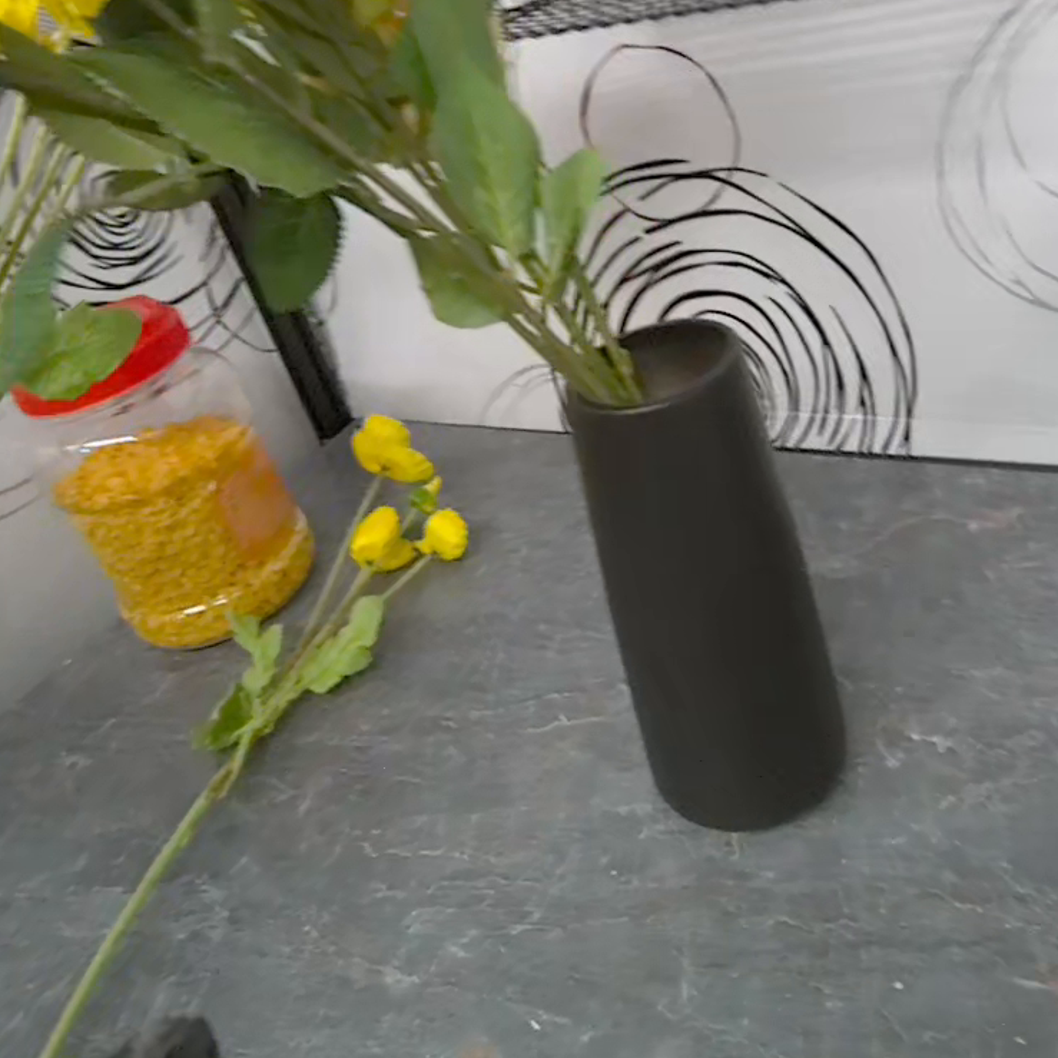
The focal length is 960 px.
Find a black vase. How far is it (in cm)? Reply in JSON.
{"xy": [686, 501], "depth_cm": 36.3}
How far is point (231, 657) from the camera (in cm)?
65.6
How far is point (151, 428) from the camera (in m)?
0.612
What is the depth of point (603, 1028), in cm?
39.5
